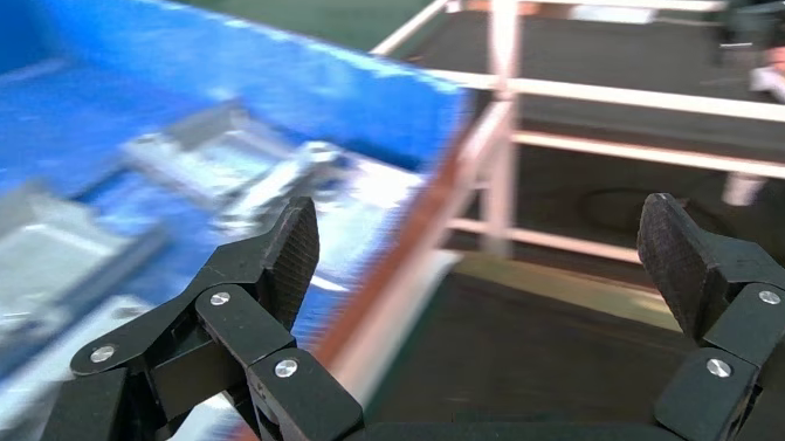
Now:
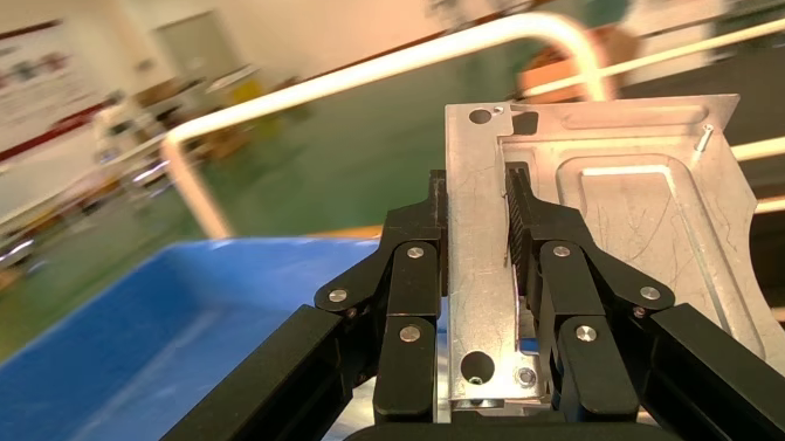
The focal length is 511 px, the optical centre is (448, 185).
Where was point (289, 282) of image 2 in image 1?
[150, 49]
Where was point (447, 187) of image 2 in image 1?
moved
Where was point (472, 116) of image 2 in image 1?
moved
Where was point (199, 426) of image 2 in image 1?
on the gripper
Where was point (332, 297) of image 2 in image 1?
on the gripper
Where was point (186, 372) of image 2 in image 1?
[13, 102]
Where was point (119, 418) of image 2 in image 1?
out of view
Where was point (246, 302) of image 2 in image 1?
[100, 61]
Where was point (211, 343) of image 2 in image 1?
[50, 86]
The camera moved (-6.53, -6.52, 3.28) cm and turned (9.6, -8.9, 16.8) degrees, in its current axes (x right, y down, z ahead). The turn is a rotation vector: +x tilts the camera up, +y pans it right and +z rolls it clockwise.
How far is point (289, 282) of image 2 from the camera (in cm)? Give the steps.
Match in image 1: (150, 49)
Lens distortion: small
With the camera's turn undone = (150, 49) rotated by (-9.6, 8.9, -16.8) degrees = (239, 215)
Disparity in y = 215 − 282 = -67 px
Pixels from centre = 215 − 185 = 30 px
Depth = (focal length × move down − pixels from centre × move ahead) / disparity = (511 × (-6.52) − 30 × 3.28) / (-67) = (-3331.72 − 98.4) / (-67) = -3430.12 / (-67) = 51.2 cm
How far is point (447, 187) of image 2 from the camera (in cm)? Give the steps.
Match in image 1: it moved, so can't triangulate
Estimated depth ≈ 16.5 cm
